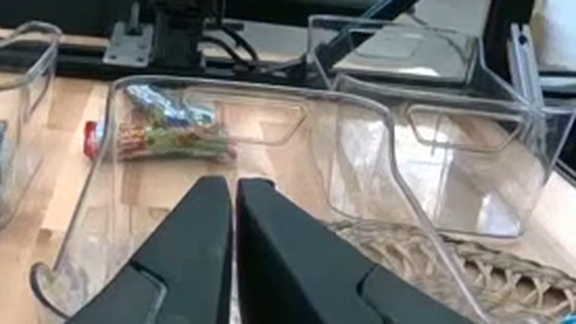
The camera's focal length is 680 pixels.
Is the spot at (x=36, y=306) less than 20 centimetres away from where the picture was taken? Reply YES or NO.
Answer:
NO
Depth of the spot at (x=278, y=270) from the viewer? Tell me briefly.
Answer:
7.9 centimetres.
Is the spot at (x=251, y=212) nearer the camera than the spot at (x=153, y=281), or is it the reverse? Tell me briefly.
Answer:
The spot at (x=153, y=281) is closer.
